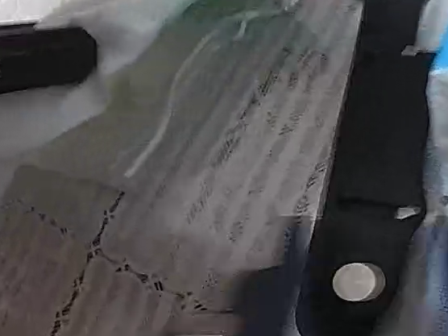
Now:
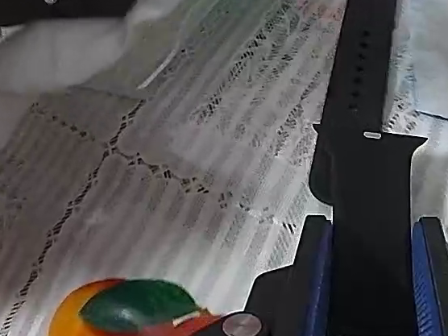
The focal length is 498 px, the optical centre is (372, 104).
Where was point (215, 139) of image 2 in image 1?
[209, 243]
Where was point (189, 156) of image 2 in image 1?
[182, 261]
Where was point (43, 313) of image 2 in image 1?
out of view
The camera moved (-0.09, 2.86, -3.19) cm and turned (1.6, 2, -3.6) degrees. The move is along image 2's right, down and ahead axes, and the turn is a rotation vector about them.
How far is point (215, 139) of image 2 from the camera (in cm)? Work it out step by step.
Same point in image 1: (209, 243)
Lens distortion: too large to triangulate
Estimated depth ~ 16.8 cm
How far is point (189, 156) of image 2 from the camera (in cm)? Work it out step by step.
Same point in image 1: (182, 261)
Lens distortion: too large to triangulate
Estimated depth ~ 16.4 cm
